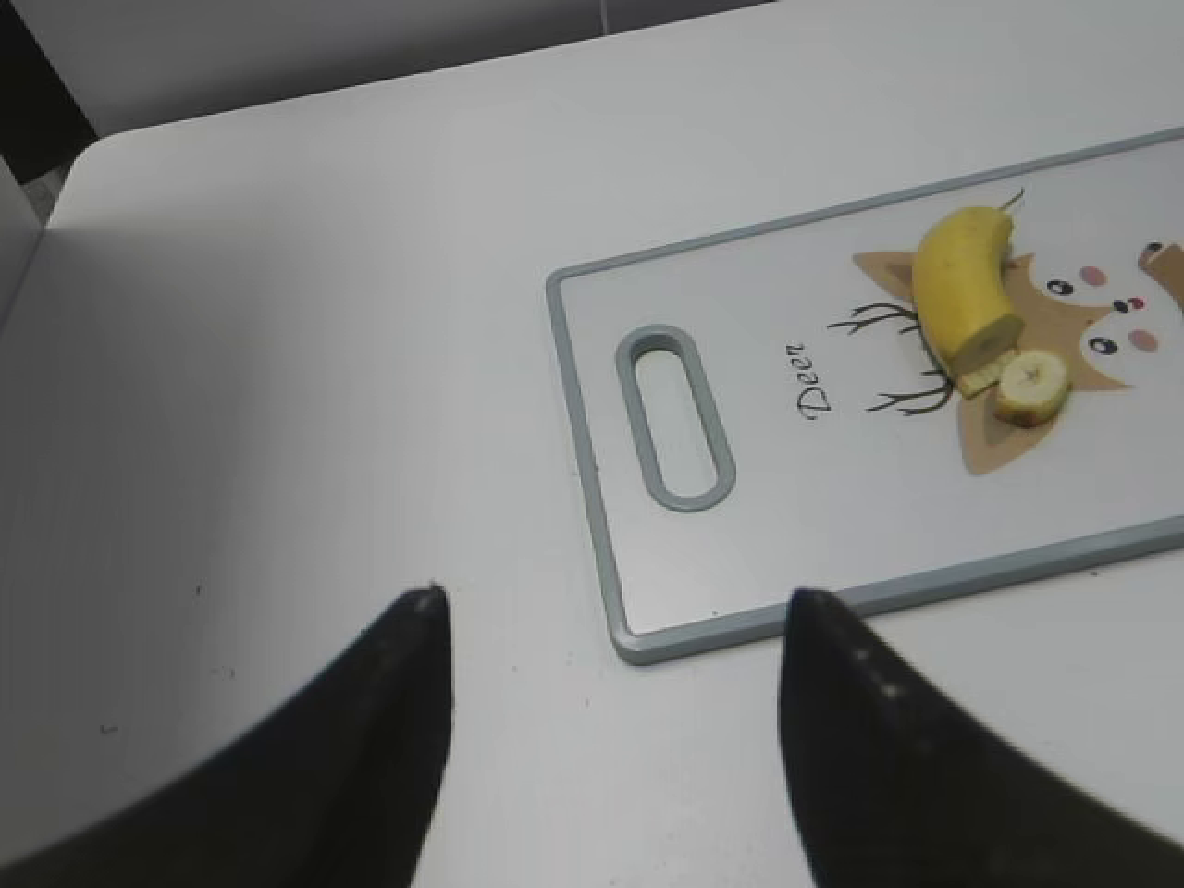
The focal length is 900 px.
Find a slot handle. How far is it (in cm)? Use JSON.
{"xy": [678, 419], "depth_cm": 40.8}
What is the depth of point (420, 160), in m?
0.559
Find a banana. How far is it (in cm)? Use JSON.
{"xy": [974, 289], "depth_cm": 39.1}
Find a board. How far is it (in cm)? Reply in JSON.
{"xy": [831, 500], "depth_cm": 36.8}
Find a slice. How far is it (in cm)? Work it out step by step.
Pixel: (1029, 387)
Edges: (1029, 425), (1037, 350)
Apparent size = sqrt((1037 - 1029)^2 + (425 - 350)^2) = 75 px
Real size: about 3.3 cm
Depth = focal length * real size / apparent size = 900 * 3.3 / 75 = 39.6 cm
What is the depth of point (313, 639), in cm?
36.5
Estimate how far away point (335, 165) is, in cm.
56.5
